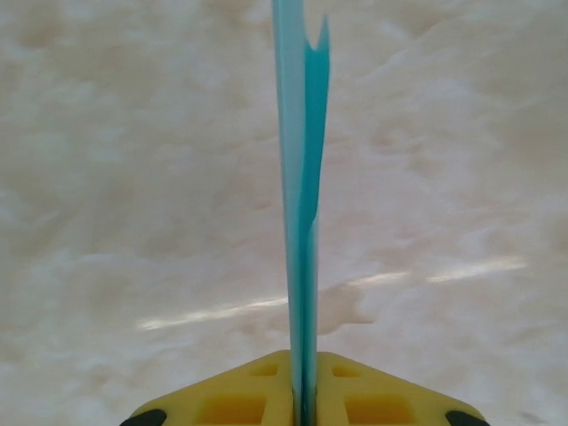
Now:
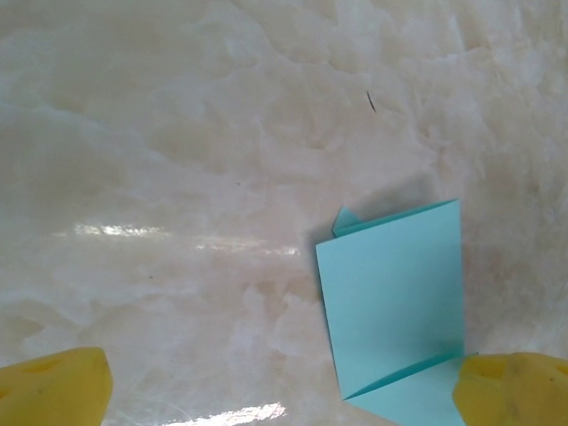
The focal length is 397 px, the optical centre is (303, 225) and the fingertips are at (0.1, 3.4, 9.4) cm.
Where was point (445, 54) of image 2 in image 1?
[385, 60]
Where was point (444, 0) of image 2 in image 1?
[367, 15]
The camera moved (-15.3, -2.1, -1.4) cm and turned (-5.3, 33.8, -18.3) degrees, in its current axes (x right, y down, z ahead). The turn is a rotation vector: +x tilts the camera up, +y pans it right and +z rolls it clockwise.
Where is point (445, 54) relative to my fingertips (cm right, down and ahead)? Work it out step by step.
Match in image 1: (385, 60)
Lens distortion: small
Without the rotation = (385, 60) rotated by (5.3, -33.8, 18.3) degrees = (204, 9)
Shift in x = 204 − 445 = -241 px
Pixels from centre = 204 − 303 = -99 px
Depth = (focal length × move right − pixels from centre × move ahead) ÷ shift = (397 × (-15.3) − (-99) × (-1.4)) ÷ (-241) = (-6074.1 − 138.6) ÷ (-241) = -6212.7 ÷ (-241) = 25.8 cm
Right of the camera ≈ 9.3 cm
Down from the camera ≈ -11.3 cm
Offset = (right, down, depth) − fingertips = (9.3, -11.3, 25.8) − (0.1, 3.4, 9.4) = (9.2, -14.7, 16.4) cm
Would the fingertips close on that exact spot? no
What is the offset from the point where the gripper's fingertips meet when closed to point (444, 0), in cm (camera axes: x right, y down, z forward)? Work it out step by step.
Match in image 1: (367, 15)
Lens distortion: small
Without the rotation = (367, 15) rotated by (5.3, -33.8, 18.3) degrees = (202, -48)
Shift in x = 202 − 444 = -242 px
Pixels from centre = 202 − 303 = -101 px
Depth = (focal length × move right − pixels from centre × move ahead) ÷ shift = (397 × (-15.3) − (-101) × (-1.4)) ÷ (-242) = (-6074.1 − 141.4) ÷ (-242) = -6215.5 ÷ (-242) = 25.7 cm
Right of the camera ≈ 9.2 cm
Down from the camera ≈ -14.8 cm
Offset = (right, down, depth) − fingertips = (9.2, -14.8, 25.7) − (0.1, 3.4, 9.4) = (9.1, -18.2, 16.3) cm
Would the fingertips close on that exact spot? no
